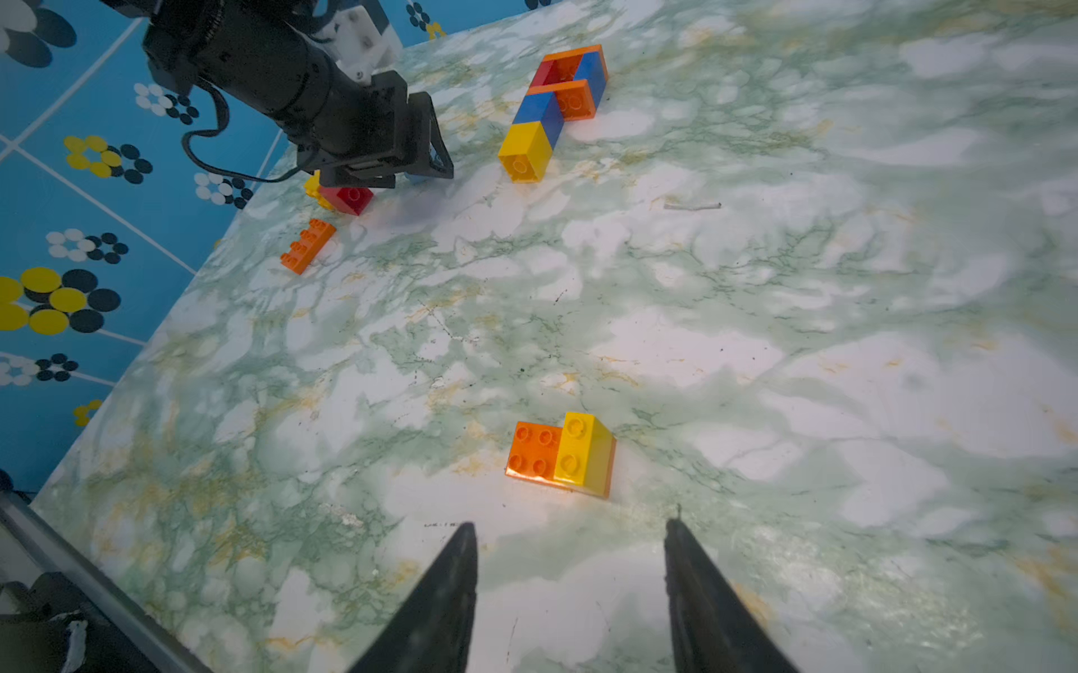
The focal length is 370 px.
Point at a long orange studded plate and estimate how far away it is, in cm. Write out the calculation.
Position in the image: (307, 244)
Opposite edges: (288, 268), (326, 222)
Apparent size = sqrt((326 - 288)^2 + (268 - 222)^2) = 60 px
Actual size: about 6.3 cm
Depth = focal length * actual size / apparent size = 370 * 6.3 / 60 = 38.9 cm
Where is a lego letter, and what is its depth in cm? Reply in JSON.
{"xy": [555, 105], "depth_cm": 36.4}
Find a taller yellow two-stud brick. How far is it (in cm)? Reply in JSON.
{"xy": [583, 451], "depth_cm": 18.0}
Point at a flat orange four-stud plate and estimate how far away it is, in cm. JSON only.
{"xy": [533, 451], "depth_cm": 21.3}
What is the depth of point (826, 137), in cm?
27.4
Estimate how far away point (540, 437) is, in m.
0.21
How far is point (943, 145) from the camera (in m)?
0.24
